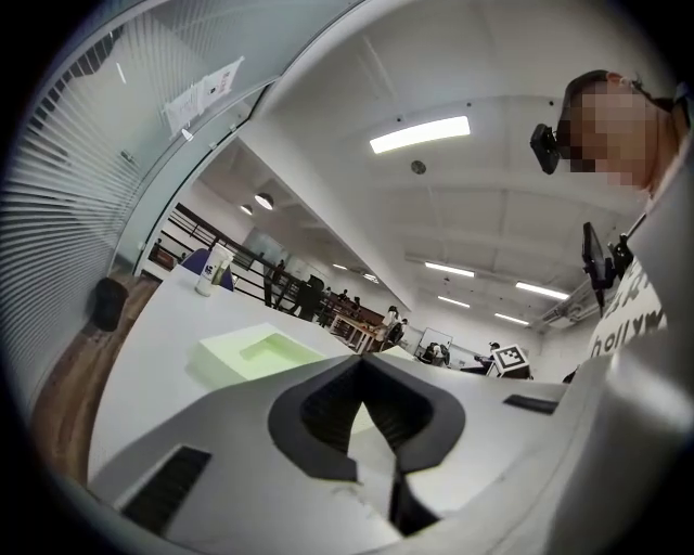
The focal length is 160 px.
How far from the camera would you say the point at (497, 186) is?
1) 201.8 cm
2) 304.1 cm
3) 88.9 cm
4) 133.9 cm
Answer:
1
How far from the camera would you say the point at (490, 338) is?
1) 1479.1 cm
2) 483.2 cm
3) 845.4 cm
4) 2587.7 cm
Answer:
2
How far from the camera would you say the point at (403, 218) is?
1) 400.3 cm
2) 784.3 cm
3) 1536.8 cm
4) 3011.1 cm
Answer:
1
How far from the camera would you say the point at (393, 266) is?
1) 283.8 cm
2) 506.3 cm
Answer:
2
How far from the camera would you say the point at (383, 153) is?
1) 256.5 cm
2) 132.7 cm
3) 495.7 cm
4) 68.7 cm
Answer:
1
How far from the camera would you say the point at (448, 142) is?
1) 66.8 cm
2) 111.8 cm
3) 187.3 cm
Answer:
3
